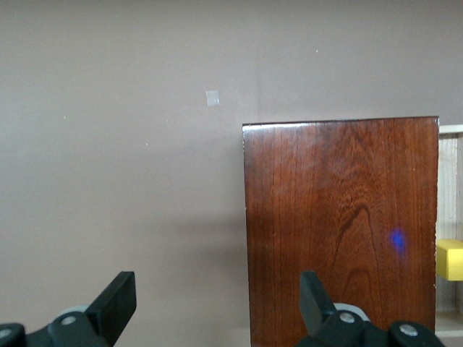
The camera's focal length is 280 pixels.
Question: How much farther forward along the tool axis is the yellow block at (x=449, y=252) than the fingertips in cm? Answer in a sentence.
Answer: The fingertips would draw level with the yellow block at (x=449, y=252) after a forward move of 25.2 centimeters.

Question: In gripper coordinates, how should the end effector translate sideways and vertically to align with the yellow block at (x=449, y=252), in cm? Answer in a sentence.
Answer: In the gripper frame, pointing the fingers straight at the yellow block at (x=449, y=252) calls for a shift of 33.7 centimeters to the right and 7.6 centimeters down.

